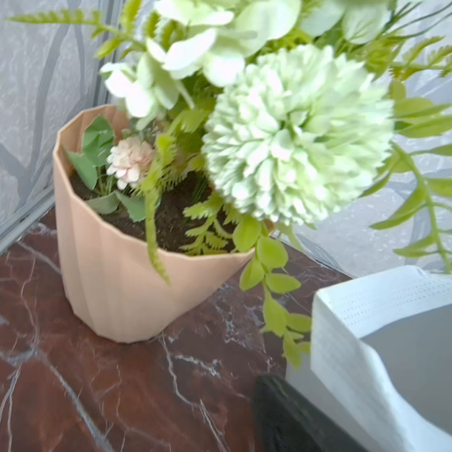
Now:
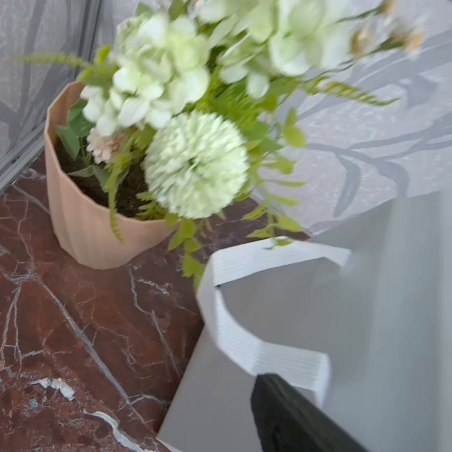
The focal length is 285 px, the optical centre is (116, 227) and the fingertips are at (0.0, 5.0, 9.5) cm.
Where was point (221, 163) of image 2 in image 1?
[352, 110]
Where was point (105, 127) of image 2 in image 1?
[138, 103]
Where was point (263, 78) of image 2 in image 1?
[371, 12]
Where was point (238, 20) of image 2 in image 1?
out of view
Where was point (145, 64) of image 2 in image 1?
out of view
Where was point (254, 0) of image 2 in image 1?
out of view
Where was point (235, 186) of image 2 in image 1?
[380, 150]
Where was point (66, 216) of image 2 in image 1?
[81, 263]
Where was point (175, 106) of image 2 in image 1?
[250, 46]
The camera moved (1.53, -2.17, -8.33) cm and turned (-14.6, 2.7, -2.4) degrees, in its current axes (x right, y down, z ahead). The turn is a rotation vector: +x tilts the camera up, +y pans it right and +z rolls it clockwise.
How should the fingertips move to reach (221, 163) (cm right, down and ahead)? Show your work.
Match in image 1: (352, 110)
Lens distortion: small
Without the rotation = (352, 110) rotated by (14.6, -2.7, 2.4) degrees = (369, 32)
Disparity in x = 369 − 221 = 148 px
Pixels from centre = 369 − 116 = 253 px
Depth = (focal length × move right − pixels from centre × move ahead) / disparity = (285 × 1.53 − 253 × (-8.33)) / 148 = (436.05 − (-2107.49)) / 148 = 2543.54 / 148 = 17.2 cm
Right of the camera ≈ 6.4 cm
Down from the camera ≈ -3.7 cm
Offset = (right, down, depth) − fingertips = (6.4, -3.7, 17.2) − (0.0, 5.0, 9.5) = (6.4, -8.7, 7.7) cm
Between the fingers? no
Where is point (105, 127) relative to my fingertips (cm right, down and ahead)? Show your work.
Match in image 1: (138, 103)
Lens distortion: small
Without the rotation = (138, 103) rotated by (14.6, -2.7, 2.4) degrees = (135, 5)
Disparity in y = 5 − 127 = -122 px
Pixels from centre = 5 − 227 = -222 px
Depth = (focal length × move down − pixels from centre × move ahead) / disparity = (285 × (-2.17) − (-222) × (-8.33)) / (-122) = (-618.45 − 1849.26) / (-122) = -2467.71 / (-122) = 20.2 cm
Right of the camera ≈ -0.8 cm
Down from the camera ≈ -6.7 cm
Offset = (right, down, depth) − fingertips = (-0.8, -6.7, 20.2) − (0.0, 5.0, 9.5) = (-0.8, -11.7, 10.7) cm
Between the fingers? no
